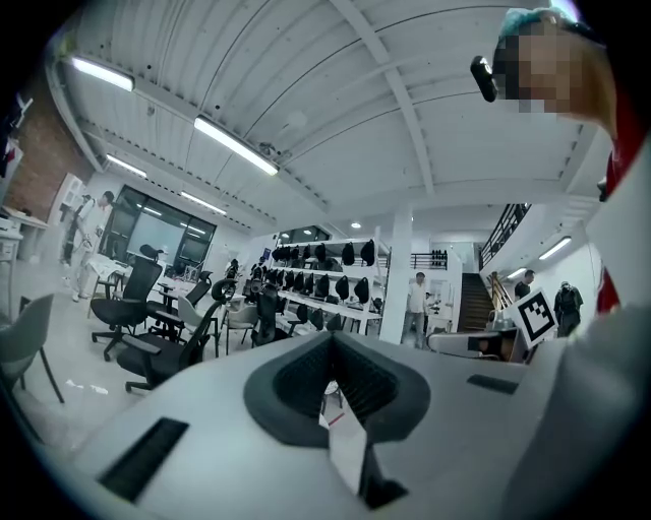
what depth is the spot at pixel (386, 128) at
129.0 cm.
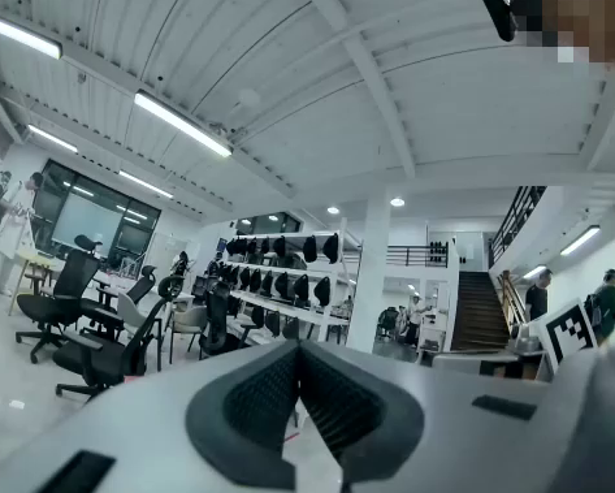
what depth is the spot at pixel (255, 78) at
141.2 cm.
